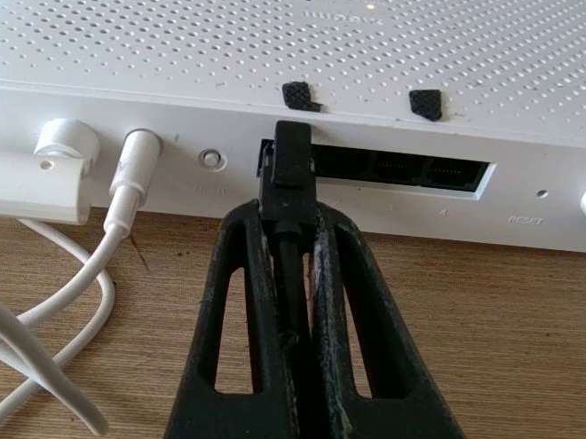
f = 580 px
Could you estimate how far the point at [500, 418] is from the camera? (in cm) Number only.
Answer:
13.6
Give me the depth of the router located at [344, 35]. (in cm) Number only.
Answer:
16.5
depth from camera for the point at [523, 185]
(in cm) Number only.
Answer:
15.0
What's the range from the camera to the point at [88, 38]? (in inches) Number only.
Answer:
5.7
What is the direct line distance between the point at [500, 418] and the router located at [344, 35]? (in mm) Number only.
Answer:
106
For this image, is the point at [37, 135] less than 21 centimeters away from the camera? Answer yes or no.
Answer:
yes
